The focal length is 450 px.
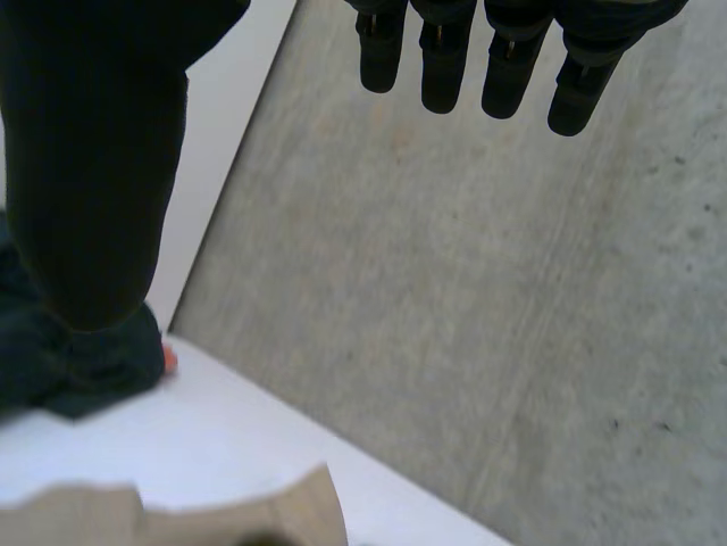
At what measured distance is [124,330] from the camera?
0.461 meters

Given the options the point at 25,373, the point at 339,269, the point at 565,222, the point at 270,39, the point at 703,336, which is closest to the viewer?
the point at 25,373

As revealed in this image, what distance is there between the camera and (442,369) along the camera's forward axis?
532mm

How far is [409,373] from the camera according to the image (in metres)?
0.552

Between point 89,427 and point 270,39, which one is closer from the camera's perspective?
point 89,427

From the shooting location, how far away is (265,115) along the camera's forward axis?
799 millimetres

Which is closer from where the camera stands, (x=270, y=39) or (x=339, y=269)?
(x=339, y=269)

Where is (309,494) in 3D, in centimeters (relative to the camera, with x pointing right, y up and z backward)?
(-3.4, -15.3, -30.4)

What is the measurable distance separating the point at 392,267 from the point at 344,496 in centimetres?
28.6

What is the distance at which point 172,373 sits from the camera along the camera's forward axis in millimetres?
566

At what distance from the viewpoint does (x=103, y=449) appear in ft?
1.109

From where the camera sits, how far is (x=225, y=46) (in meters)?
0.751

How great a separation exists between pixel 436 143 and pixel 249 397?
1.391 ft

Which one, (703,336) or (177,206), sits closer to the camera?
(703,336)

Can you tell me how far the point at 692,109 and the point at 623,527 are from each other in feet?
1.373

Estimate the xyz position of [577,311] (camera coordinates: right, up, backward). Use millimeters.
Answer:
(231, -44, -472)

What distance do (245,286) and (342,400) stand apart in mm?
258

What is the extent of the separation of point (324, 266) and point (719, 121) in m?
0.484

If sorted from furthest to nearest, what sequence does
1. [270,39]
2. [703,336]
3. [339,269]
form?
[270,39] > [339,269] > [703,336]

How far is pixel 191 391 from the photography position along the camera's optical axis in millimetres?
534

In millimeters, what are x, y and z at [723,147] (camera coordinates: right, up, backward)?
(358, 120, -437)

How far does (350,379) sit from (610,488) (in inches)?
12.19

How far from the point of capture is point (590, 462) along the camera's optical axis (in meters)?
0.436
